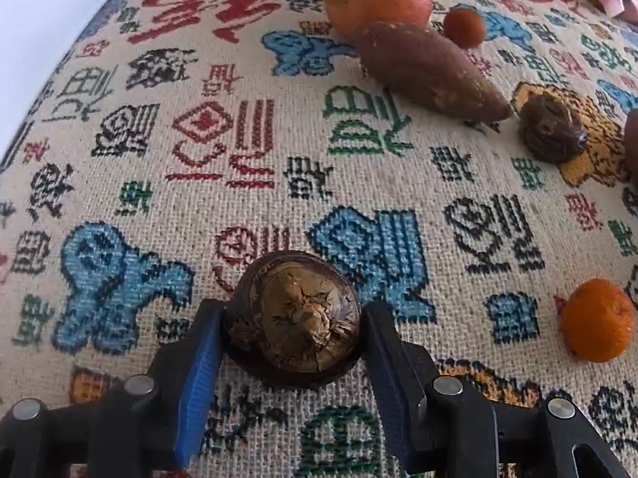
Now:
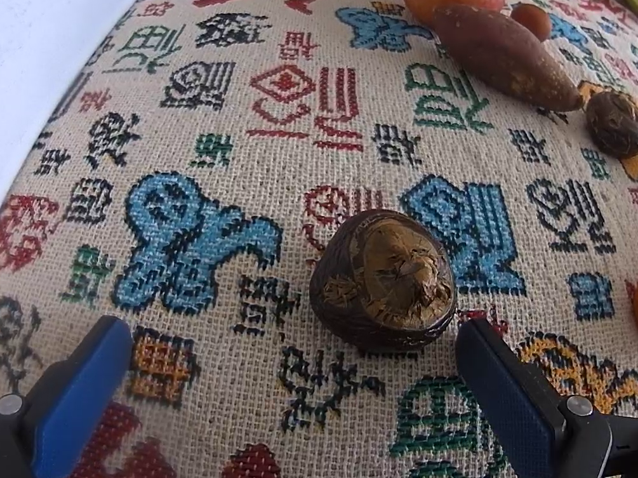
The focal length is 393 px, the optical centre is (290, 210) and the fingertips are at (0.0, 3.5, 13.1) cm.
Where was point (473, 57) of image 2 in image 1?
[393, 75]
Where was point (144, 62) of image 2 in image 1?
[79, 109]
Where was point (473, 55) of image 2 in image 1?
[393, 73]
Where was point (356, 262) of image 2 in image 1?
[255, 307]
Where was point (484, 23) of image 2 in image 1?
[401, 40]
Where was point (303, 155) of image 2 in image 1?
[215, 197]
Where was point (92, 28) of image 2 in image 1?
[32, 76]
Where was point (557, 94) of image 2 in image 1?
[482, 106]
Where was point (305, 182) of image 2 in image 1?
[216, 224]
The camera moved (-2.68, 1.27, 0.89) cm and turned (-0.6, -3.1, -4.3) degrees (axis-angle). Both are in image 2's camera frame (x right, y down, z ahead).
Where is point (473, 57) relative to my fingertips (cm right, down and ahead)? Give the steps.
Match in image 1: (393, 75)
Lens distortion: too large to triangulate
Depth by eye ≈ 17.6 cm
Right of the camera ≈ 9.4 cm
Down from the camera ≈ -7.9 cm
Offset = (right, down, depth) - fingertips = (9.4, -7.9, 17.6) - (0.0, 3.5, 13.1) = (9.4, -11.4, 4.5) cm
Between the fingers? no
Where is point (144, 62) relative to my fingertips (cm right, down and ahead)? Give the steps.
Match in image 1: (79, 109)
Lens distortion: too large to triangulate
Depth by eye ≈ 20.1 cm
Right of the camera ≈ -8.3 cm
Down from the camera ≈ -8.4 cm
Offset = (right, down, depth) - fingertips = (-8.3, -8.4, 20.1) - (0.0, 3.5, 13.1) = (-8.3, -11.9, 7.0) cm
Between the fingers? no
